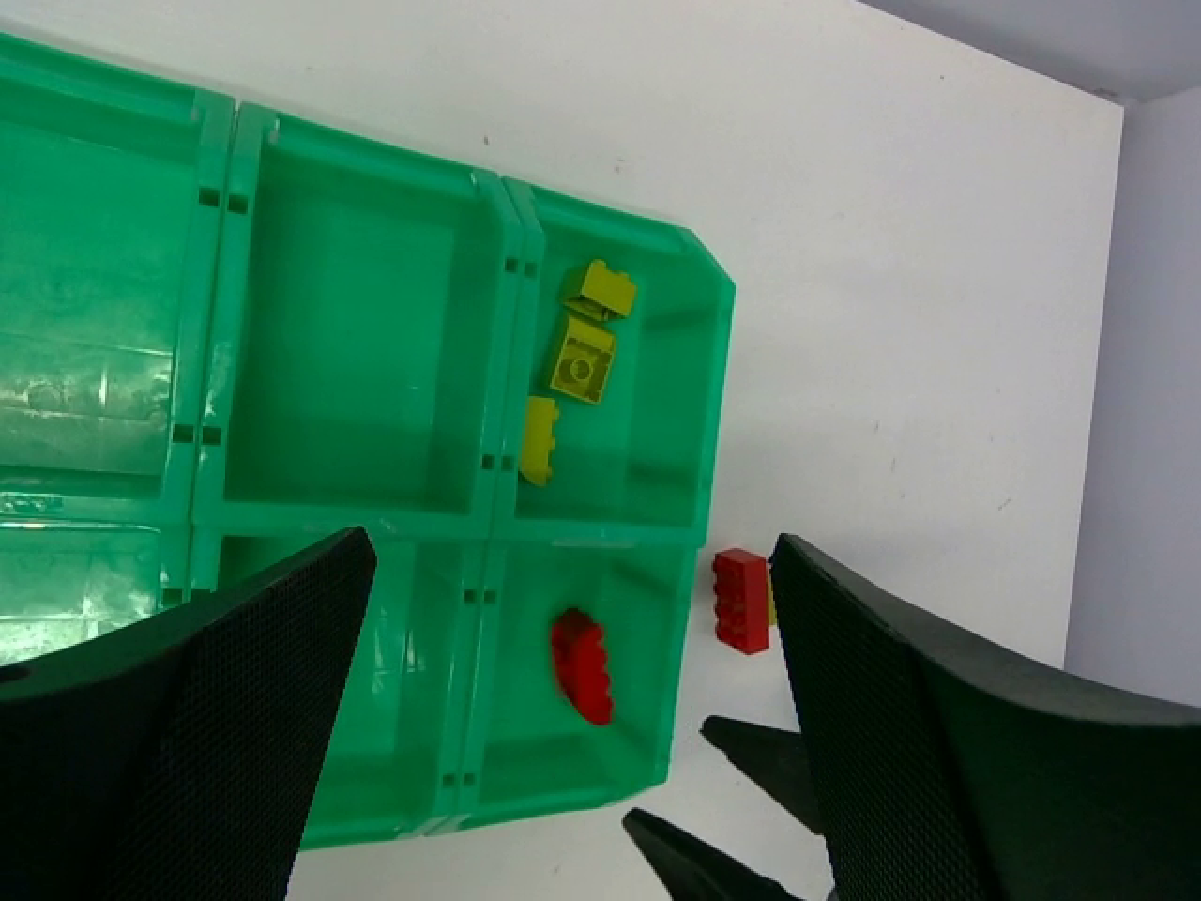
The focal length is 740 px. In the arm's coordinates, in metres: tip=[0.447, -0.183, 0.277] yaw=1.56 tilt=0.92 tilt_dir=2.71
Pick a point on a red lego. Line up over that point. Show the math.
Red lego: at (740, 571)
Going straight down, the gripper lands at: (353, 456)
Error right in the picture ≈ 0.238 m
Error up in the picture ≈ -0.077 m
Picture right, in the arm's axes = (cos(yaw), sin(yaw)) = (cos(1.56), sin(1.56)) = (0.011, 1.000)
Picture up, in the arm's axes = (-sin(yaw), cos(yaw)) = (-1.000, 0.011)
Move = error right * picture right + error up * picture up = 0.238 * (0.011, 1.000) + (-0.077) * (-1.000, 0.011) = (0.080, 0.237) m
Target = tip + move = (0.447, -0.183) + (0.080, 0.237) = (0.527, 0.054) m
Length of the move = sqrt(0.080^2 + 0.237^2) = 0.250 m
Lined up before moving (within 0.02 m)? 0.250 >= 0.02, so no
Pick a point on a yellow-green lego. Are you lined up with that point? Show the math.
Yellow-green lego: at (597, 291)
Going straight down, the gripper lands at: (353, 456)
Error right in the picture ≈ 0.122 m
Error up in the picture ≈ 0.090 m
Picture right, in the arm's axes = (cos(yaw), sin(yaw)) = (cos(1.56), sin(1.56)) = (0.011, 1.000)
Picture up, in the arm's axes = (-sin(yaw), cos(yaw)) = (-1.000, 0.011)
Move = error right * picture right + error up * picture up = 0.122 * (0.011, 1.000) + 0.090 * (-1.000, 0.011) = (-0.089, 0.123) m
Target = tip + move = (0.447, -0.183) + (-0.089, 0.123) = (0.358, -0.060) m
Length of the move = sqrt((-0.089)^2 + 0.123^2) = 0.152 m
Lined up (within 0.02 m)? 0.152 >= 0.02, so no
